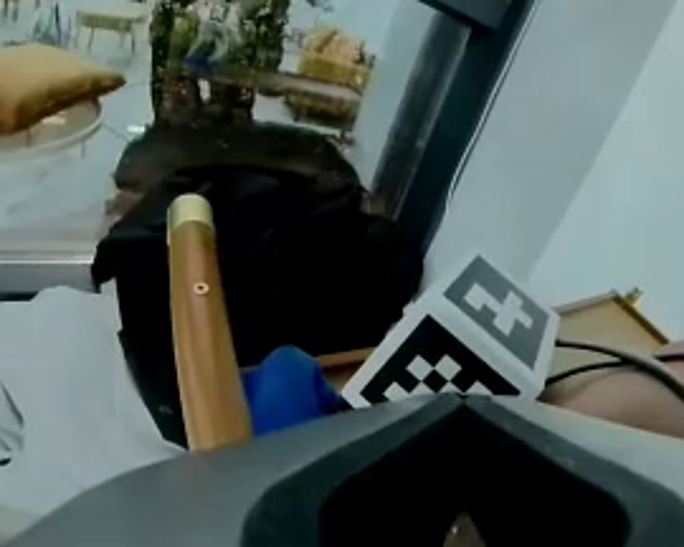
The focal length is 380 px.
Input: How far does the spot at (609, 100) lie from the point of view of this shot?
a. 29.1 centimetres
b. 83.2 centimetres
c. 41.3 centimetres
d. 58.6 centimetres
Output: c
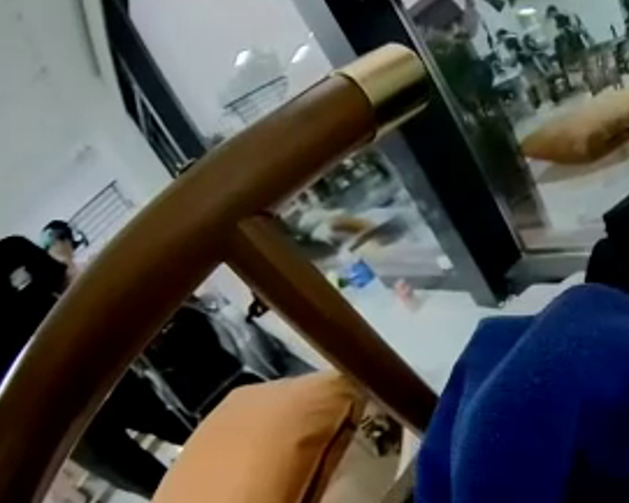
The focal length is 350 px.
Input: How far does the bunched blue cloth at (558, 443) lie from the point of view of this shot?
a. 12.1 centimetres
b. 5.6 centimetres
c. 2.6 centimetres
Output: b
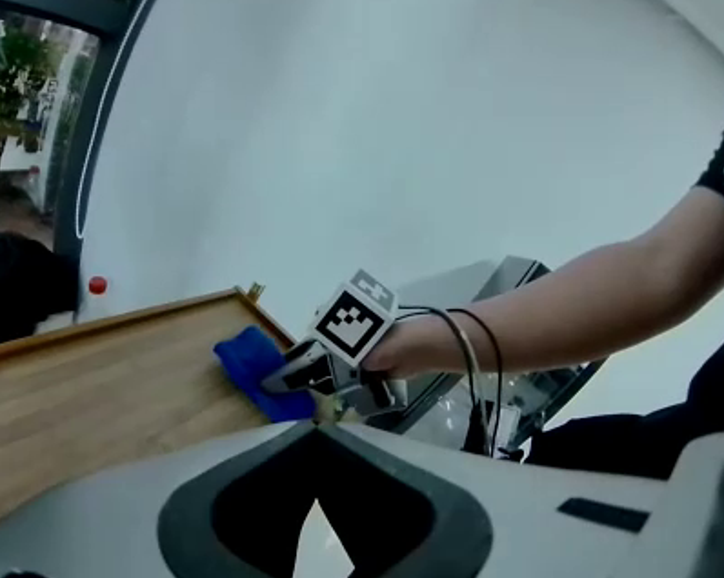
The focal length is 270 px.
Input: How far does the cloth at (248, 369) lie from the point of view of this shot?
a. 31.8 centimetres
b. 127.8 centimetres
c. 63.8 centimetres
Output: a
